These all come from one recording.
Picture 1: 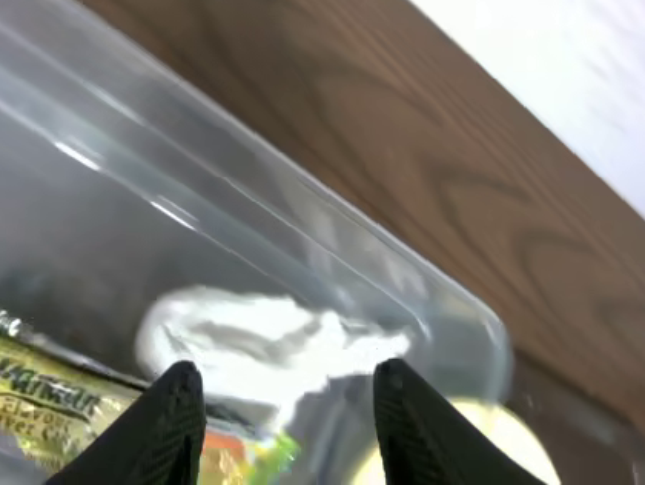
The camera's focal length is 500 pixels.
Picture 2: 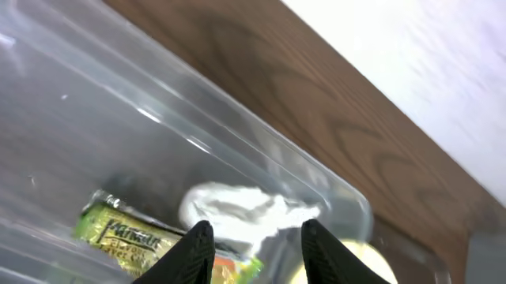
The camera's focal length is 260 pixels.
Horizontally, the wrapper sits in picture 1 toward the left.
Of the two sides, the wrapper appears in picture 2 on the left.
